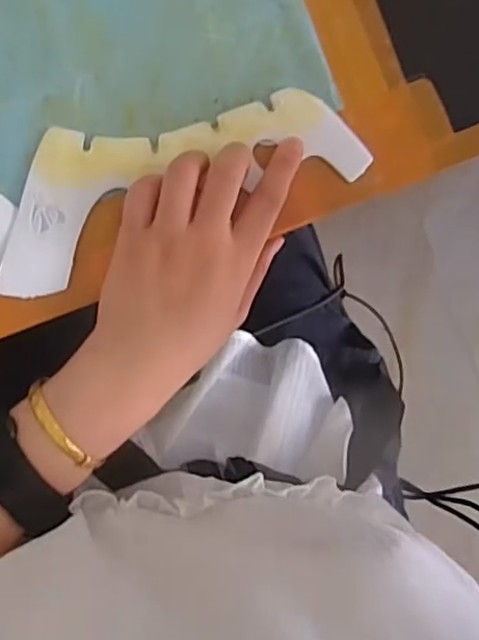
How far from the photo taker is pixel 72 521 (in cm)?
33.3

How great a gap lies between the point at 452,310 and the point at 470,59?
820 millimetres

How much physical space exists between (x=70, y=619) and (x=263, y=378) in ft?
0.916

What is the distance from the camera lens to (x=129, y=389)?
0.337 meters

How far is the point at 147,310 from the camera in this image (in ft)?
1.091

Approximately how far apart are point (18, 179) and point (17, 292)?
6.3cm

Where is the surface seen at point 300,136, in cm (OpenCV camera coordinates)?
(3.6, -10.7, 35.3)

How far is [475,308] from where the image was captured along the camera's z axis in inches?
47.02

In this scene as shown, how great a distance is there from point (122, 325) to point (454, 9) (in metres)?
0.292

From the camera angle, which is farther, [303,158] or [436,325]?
[436,325]

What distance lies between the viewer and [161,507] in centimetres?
35.6

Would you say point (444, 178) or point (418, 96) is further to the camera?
point (444, 178)

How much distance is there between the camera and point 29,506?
33.5 centimetres

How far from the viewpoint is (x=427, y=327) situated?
116.5 cm

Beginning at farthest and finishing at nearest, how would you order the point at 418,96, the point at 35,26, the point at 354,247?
the point at 354,247 > the point at 418,96 > the point at 35,26

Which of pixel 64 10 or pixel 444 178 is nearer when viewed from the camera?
pixel 64 10

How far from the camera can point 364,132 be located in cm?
36.3

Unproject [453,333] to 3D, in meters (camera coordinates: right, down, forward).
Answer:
(0.387, 0.018, 1.174)

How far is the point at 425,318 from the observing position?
45.84 inches

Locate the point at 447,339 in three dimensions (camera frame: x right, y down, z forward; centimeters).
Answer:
(37.4, 2.9, 117.2)

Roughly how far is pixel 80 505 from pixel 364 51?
30.4cm

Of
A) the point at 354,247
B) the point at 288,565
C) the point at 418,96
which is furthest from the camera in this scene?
the point at 354,247

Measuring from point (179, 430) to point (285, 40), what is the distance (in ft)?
0.885
